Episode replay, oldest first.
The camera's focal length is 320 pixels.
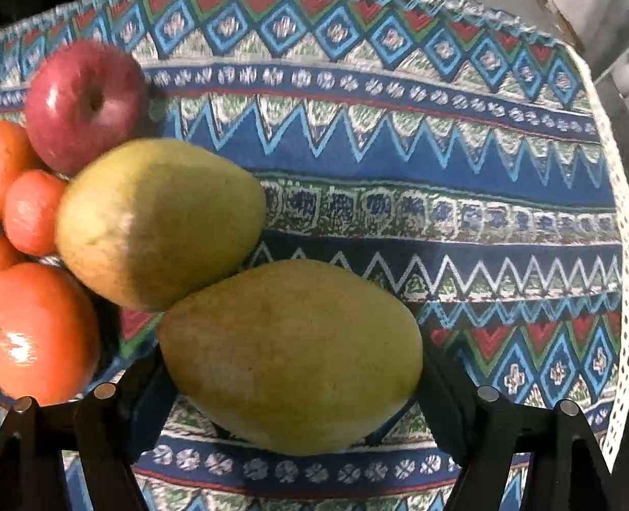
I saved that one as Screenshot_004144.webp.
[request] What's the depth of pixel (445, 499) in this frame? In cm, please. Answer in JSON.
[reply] {"value_cm": 11.7}
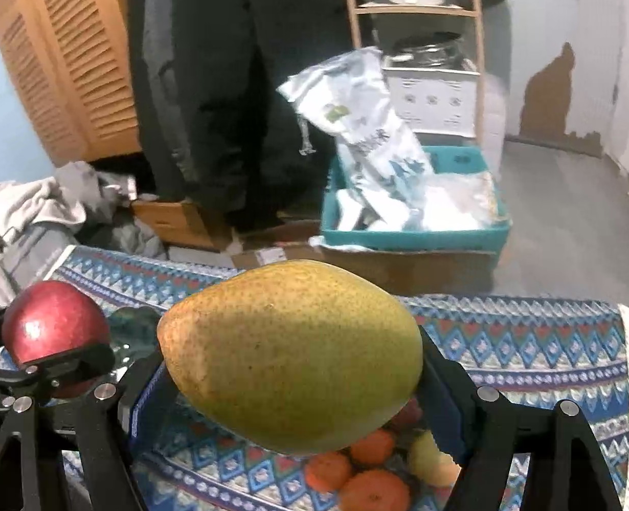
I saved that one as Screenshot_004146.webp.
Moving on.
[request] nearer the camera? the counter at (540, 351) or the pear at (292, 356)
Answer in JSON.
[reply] {"value": "pear"}
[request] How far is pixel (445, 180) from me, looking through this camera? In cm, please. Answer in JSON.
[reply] {"value_cm": 52.4}
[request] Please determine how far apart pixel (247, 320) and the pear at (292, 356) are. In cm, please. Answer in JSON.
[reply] {"value_cm": 1.6}
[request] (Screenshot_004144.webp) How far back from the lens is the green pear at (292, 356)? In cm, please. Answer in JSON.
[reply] {"value_cm": 7.9}
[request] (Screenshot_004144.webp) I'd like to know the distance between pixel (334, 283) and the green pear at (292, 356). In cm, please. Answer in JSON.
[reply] {"value_cm": 2.5}
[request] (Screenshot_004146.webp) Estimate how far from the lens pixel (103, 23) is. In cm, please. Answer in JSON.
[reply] {"value_cm": 49.2}
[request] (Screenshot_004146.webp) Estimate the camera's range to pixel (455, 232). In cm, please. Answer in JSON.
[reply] {"value_cm": 50.0}
